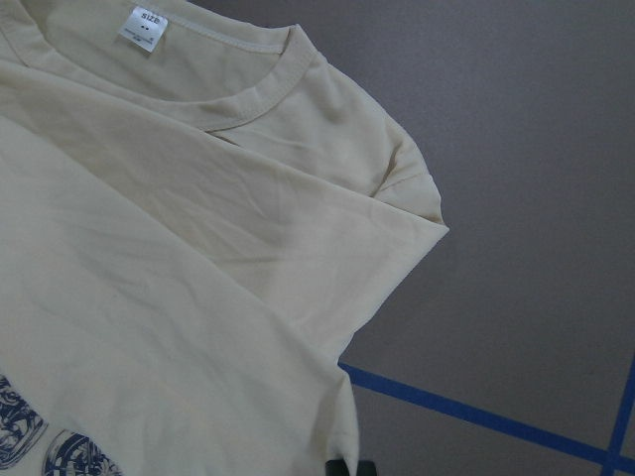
Is it the spot at pixel <272, 281> or the spot at pixel <316, 359> that's closer to the camera? Return JSON.
Answer: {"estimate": "spot at pixel <316, 359>"}
Can you tell how far the spot at pixel <474, 42> is from the camera (centimetres)? Return JSON.
Answer: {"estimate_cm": 31.6}
Measure how far the spot at pixel <272, 281> and the spot at pixel <474, 42> are from each other. Answer in centimetres. Return JSON.
Answer: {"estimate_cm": 21.3}
Farther one, the spot at pixel <347, 28> or the spot at pixel <296, 444>? Return JSON.
Answer: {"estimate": "spot at pixel <347, 28>"}
what is distance of the spot at pixel <154, 196> to the camera
Answer in centimetres. Return JSON.
Answer: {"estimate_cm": 27.1}
